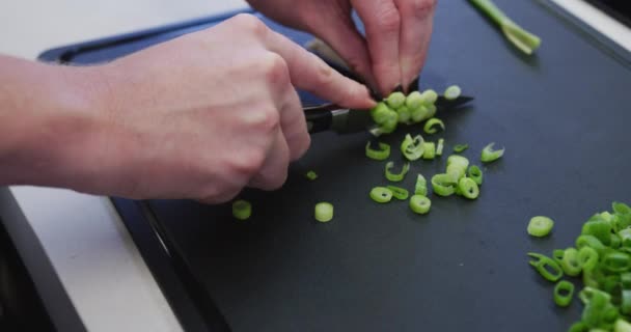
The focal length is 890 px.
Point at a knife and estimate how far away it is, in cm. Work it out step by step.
Location: (358, 116)
Opposite edges: (308, 122), (472, 100)
Apparent size = sqrt((472 - 308)^2 + (122 - 100)^2) = 165 px
Actual size: about 14.5 cm
Depth = focal length * actual size / apparent size = 890 * 14.5 / 165 = 78.2 cm
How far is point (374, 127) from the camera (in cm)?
80.5
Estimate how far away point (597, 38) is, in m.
0.906
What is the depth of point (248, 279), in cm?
68.1
